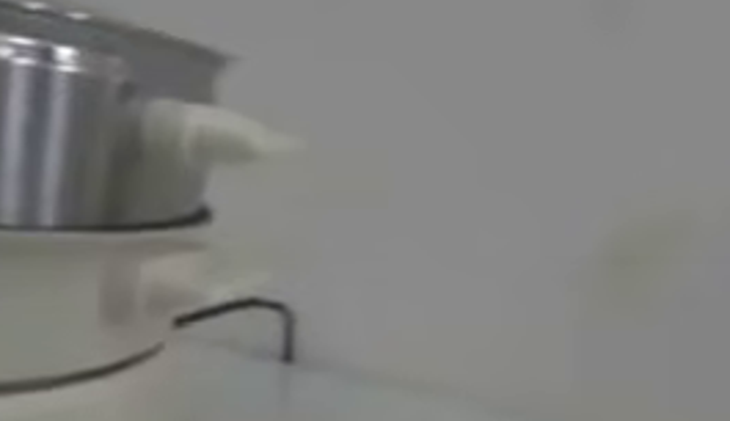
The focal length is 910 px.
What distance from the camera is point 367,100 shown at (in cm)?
71.5

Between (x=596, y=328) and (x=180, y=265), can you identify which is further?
(x=596, y=328)

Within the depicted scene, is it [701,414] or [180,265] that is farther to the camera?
[701,414]

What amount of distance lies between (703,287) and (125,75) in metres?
0.488

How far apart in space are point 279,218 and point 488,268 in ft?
0.559

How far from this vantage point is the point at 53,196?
32.8 cm

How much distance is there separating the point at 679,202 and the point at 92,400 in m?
0.475

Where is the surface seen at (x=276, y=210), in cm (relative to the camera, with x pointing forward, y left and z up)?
(73.0, 7.0, -0.1)

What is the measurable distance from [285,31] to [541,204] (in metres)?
0.239

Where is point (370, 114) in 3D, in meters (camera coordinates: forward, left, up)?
(0.715, -0.005, 0.072)

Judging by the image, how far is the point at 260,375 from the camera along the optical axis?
0.687 meters

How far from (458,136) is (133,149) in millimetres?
384

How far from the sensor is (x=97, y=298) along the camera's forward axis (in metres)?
0.344

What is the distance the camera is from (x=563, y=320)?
2.288ft

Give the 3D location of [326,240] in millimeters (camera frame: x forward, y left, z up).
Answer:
(725, 30, -25)

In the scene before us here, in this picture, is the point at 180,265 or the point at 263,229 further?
the point at 263,229

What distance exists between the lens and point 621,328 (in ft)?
2.264

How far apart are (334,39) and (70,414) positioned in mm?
434

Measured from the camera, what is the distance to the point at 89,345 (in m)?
0.350

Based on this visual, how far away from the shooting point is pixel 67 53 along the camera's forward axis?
0.328 meters

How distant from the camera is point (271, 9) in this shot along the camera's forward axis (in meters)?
0.728
